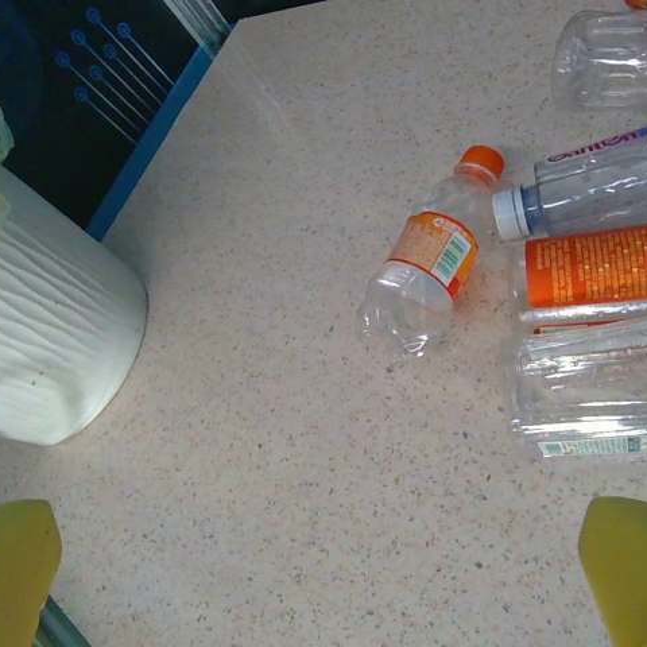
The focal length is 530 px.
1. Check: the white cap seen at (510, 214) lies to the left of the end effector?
no
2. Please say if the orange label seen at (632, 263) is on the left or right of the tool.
right
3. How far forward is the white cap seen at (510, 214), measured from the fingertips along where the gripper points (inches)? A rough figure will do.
10 inches
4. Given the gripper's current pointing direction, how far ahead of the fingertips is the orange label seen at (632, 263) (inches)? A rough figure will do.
7 inches
